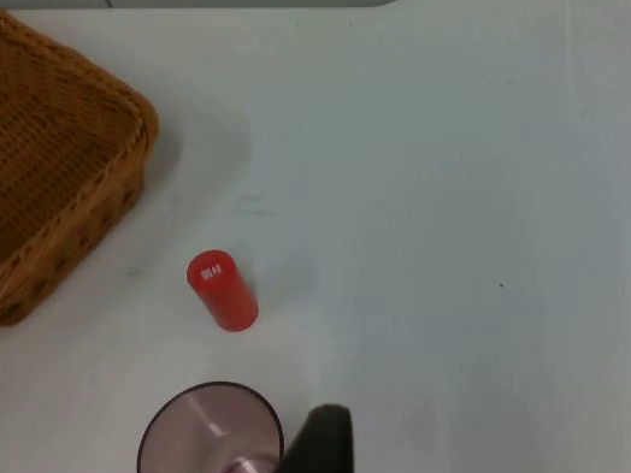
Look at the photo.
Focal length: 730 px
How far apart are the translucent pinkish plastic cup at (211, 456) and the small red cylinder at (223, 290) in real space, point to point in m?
approx. 0.095 meters

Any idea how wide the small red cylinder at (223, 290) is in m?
approx. 0.028 meters

